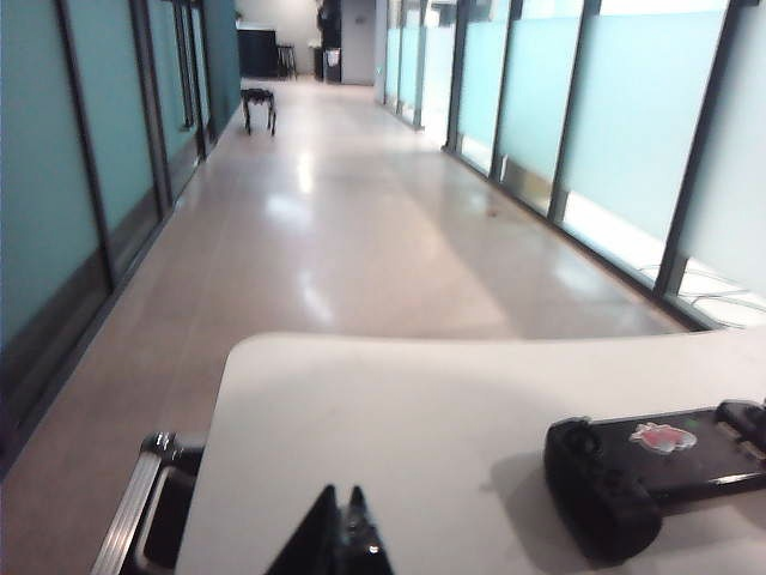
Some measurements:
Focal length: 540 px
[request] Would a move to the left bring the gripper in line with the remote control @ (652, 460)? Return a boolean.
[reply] false
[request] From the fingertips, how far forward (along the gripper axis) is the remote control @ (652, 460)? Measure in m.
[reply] ~0.238m
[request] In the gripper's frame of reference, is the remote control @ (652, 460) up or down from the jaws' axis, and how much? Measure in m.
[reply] down by 0.237m
